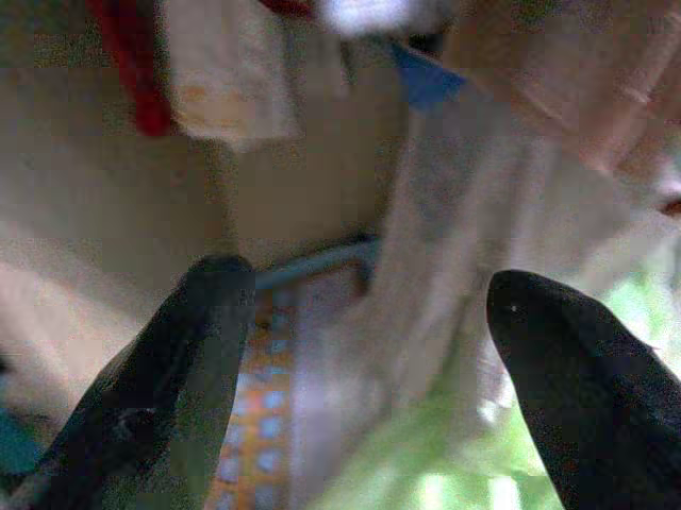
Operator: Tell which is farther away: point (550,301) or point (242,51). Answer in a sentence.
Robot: As for point (550,301) and point (242,51), the farther away is point (242,51).
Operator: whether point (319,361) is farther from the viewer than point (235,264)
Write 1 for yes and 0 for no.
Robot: 1
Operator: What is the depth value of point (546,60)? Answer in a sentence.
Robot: Looking through the camera, point (546,60) is about 110 mm away.
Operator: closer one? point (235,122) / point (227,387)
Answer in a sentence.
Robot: The nearer to the camera, of point (235,122) and point (227,387), is point (227,387).
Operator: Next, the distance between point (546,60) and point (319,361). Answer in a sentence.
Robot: The distance from point (546,60) to point (319,361) is 405 mm.
